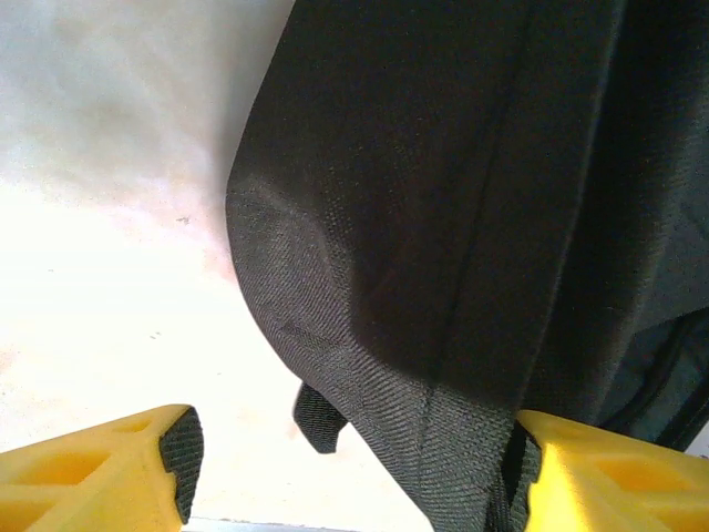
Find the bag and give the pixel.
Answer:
(443, 222)

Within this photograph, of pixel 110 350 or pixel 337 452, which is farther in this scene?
pixel 337 452

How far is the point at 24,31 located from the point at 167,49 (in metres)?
0.037

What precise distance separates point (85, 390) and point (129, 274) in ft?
0.171

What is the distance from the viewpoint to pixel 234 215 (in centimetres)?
14.7

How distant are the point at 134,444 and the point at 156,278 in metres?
0.104

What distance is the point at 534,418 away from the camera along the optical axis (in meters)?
0.084

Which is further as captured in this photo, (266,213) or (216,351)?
(216,351)

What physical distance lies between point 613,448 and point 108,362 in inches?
6.67

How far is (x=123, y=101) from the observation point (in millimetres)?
136

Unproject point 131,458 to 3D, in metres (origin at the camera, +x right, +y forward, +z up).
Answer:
(-0.034, 0.068, -0.030)

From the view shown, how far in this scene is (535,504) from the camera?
0.078 metres

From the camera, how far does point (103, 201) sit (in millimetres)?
145

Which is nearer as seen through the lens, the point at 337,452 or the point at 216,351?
the point at 216,351

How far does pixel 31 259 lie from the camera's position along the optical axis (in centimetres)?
14.2

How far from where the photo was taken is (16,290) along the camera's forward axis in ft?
0.471

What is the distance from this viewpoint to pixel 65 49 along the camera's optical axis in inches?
4.89

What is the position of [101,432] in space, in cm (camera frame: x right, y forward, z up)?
(-4.3, 7.6, -2.9)
